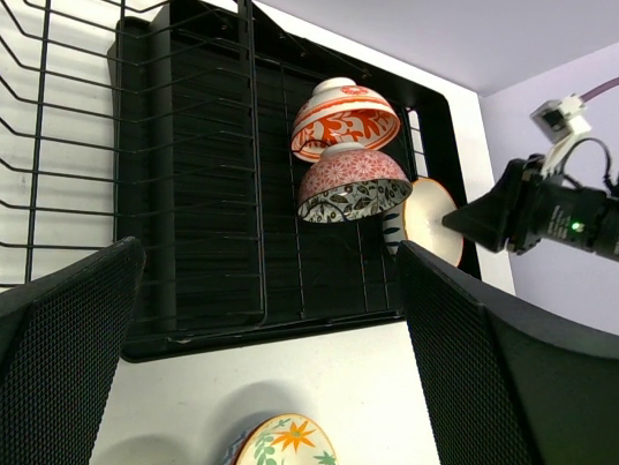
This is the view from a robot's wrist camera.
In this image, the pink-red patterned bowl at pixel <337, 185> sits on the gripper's right.
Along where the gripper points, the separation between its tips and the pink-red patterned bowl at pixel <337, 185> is eighteen centimetres.
